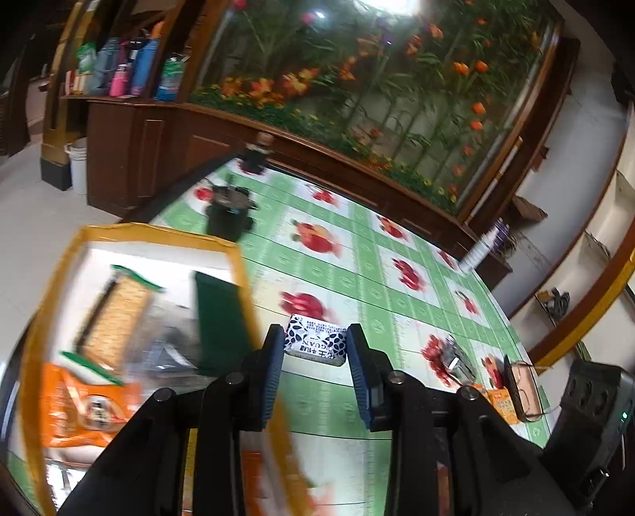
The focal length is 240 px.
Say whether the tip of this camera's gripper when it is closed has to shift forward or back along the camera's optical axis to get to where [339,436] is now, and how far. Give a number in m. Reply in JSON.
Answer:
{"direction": "forward", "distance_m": 0.054}

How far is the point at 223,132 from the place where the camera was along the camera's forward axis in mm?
1045

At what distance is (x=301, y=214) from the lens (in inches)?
18.10

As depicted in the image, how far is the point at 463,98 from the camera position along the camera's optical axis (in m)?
0.940

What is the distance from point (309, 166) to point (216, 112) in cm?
56.8

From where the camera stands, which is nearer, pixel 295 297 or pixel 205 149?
pixel 295 297

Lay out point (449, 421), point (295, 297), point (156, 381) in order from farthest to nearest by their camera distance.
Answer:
point (295, 297) > point (156, 381) > point (449, 421)

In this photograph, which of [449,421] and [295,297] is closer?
[449,421]

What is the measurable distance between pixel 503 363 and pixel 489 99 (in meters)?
1.442

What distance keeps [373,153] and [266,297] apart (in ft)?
3.909

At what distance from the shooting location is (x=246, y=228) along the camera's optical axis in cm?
32.8

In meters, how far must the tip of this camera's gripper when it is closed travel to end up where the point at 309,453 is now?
0.128

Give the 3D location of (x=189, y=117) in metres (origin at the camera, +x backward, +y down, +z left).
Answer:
(-0.970, -0.776, 0.657)

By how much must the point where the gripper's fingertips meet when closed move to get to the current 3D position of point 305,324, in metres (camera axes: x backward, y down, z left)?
(-0.004, -0.002, 0.006)

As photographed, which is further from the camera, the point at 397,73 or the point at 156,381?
the point at 397,73

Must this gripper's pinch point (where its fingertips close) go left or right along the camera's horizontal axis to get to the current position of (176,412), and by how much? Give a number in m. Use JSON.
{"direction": "left", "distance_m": 0.047}

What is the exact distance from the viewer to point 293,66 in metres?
0.895

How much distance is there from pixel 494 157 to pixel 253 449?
67.65 inches

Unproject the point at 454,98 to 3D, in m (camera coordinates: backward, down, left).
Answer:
(-0.954, -0.943, -0.775)

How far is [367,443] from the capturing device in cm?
18.7

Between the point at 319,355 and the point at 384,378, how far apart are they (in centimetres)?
5.1

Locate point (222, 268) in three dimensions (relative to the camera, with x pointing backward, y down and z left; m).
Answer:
(-0.257, 0.002, 0.103)

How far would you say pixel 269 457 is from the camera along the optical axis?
13.8 cm

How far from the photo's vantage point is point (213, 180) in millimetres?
408

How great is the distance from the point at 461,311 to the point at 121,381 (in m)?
0.573

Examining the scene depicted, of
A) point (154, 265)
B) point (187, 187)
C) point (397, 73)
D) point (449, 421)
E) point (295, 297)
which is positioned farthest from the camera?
point (397, 73)

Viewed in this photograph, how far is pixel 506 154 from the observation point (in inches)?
41.37
